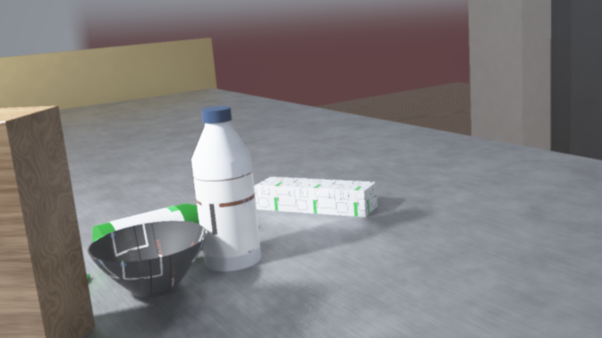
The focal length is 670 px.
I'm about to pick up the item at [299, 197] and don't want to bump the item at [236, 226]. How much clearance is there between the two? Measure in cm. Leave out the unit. 13.2
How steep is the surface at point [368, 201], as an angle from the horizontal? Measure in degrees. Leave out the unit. 90
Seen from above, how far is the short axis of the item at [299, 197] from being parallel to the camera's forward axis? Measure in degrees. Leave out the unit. 27
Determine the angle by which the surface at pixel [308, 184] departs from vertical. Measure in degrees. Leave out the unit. 88
